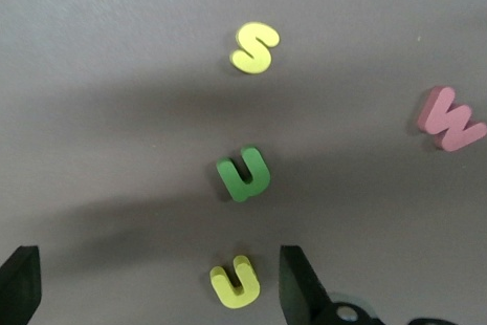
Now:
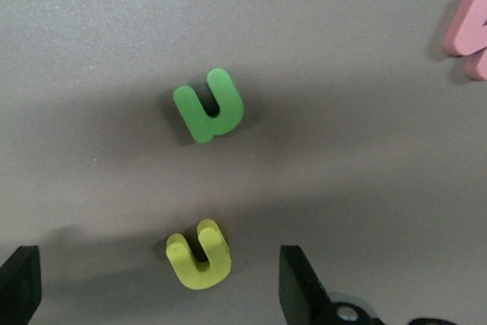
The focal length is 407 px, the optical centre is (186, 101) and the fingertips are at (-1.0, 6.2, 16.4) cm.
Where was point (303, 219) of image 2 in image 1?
[314, 254]
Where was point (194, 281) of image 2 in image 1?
[231, 302]
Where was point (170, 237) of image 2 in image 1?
[212, 269]
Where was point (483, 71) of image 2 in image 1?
[446, 145]
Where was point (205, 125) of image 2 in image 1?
[242, 189]
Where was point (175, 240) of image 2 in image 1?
[216, 271]
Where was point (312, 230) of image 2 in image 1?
[322, 262]
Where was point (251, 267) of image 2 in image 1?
[274, 290]
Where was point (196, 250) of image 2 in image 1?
[232, 278]
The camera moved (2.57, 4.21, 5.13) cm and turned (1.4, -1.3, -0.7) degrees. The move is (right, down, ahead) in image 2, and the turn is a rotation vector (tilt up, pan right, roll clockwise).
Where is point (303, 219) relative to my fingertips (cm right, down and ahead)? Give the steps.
Match in image 1: (314, 254)
Lens distortion: small
Corrected for the turn = (314, 254) rotated by (-1.4, 1.3, 0.7) degrees = (324, 268)
Disparity in y = 268 - 219 = 49 px
Pixels from centre = 268 - 101 = 167 px
Depth = (focal length × move down - pixels from centre × move ahead) / disparity = (407 × 4.21 - 167 × 5.13) / 49 = (1713.47 - 856.71) / 49 = 856.76 / 49 = 17.5 cm
Right of the camera = (x - centre x) × depth / focal length = (303 - 186) × 17.5 / 407 = 5.0 cm
Down from the camera = (y - centre y) × depth / focal length = (219 - 101) × 17.5 / 407 = 5.1 cm
Offset = (right, down, depth) - fingertips = (5.0, 5.1, 17.5) - (-1.0, 6.2, 16.4) = (6.0, -1.1, 1.1) cm
Between the fingers? no
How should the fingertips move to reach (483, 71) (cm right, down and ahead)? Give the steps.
Match in image 1: (446, 145)
Lens distortion: small
Corrected for the turn = (446, 145) rotated by (-1.4, 1.3, 0.7) degrees = (459, 159)
Disparity in y = 159 - 71 = 88 px
Pixels from centre = 159 - 101 = 58 px
Depth = (focal length × move down - pixels from centre × move ahead) / disparity = (407 × 4.21 - 58 × 5.13) / 88 = (1713.47 - 297.54) / 88 = 1415.93 / 88 = 16.1 cm
Right of the camera = (x - centre x) × depth / focal length = (483 - 186) × 16.1 / 407 = 11.7 cm
Down from the camera = (y - centre y) × depth / focal length = (71 - 101) × 16.1 / 407 = -1.2 cm
Offset = (right, down, depth) - fingertips = (11.7, -1.2, 16.1) - (-1.0, 6.2, 16.4) = (12.7, -7.4, -0.3) cm
Between the fingers? no
